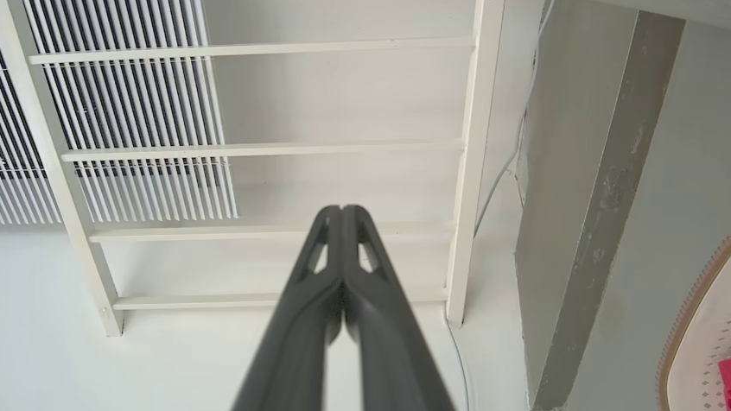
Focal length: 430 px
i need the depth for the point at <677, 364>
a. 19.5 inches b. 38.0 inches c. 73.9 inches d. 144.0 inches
a.
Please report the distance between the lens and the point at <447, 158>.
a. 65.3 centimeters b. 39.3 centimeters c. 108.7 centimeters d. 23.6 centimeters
c.
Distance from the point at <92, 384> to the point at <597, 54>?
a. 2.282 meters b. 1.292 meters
b.
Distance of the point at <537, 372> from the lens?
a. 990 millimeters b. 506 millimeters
a.
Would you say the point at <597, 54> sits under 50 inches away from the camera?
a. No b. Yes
b.
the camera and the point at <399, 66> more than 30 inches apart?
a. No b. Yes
b.
